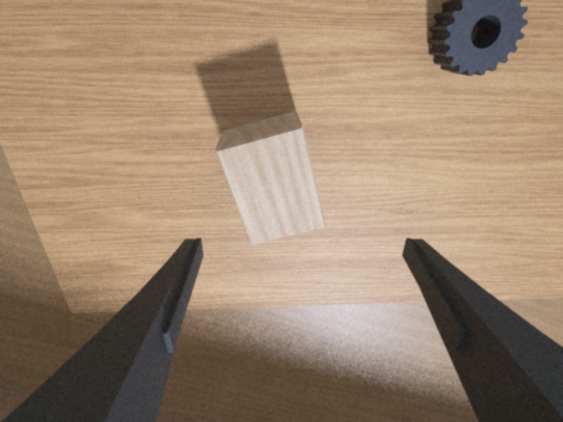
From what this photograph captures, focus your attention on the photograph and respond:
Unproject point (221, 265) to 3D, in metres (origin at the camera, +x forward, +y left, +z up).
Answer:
(0.239, 0.045, -0.040)

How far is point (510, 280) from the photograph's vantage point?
0.260 meters

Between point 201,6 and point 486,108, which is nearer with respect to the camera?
point 201,6

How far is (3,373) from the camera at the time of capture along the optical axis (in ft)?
0.941

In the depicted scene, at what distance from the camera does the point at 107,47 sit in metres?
0.168

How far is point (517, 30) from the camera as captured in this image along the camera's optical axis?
0.156 meters

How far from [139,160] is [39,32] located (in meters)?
0.078

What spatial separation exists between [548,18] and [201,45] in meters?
0.185

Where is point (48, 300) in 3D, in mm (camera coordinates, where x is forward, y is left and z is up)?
(250, 180, -69)

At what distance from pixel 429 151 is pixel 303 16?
11.0cm

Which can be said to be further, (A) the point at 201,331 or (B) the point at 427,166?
(A) the point at 201,331

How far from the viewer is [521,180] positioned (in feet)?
0.713

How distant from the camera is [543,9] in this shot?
6.67 inches

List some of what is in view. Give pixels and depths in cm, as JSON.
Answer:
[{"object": "gear", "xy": [486, 40], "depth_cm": 16.4}, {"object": "block", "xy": [271, 178], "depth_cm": 16.7}]

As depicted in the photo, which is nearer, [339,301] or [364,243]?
[364,243]

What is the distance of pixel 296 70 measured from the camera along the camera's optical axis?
17.8 centimetres

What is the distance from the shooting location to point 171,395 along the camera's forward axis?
313 mm

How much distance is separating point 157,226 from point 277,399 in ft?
0.732
